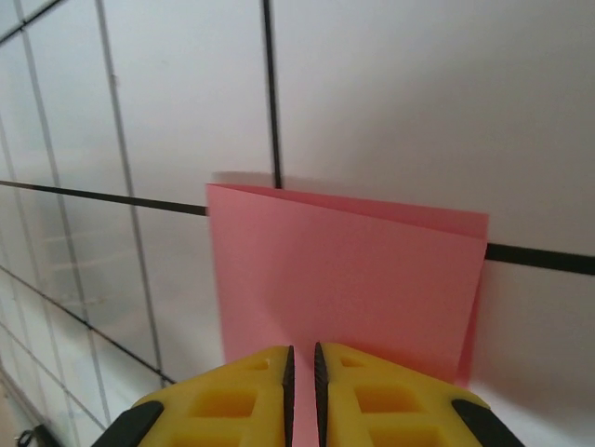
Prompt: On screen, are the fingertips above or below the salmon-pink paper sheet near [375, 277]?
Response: below

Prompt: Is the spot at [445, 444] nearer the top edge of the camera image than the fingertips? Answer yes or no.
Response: no

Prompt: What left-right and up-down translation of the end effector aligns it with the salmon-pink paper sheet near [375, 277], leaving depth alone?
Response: right 2cm and up 2cm

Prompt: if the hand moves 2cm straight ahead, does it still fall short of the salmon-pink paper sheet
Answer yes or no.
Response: no

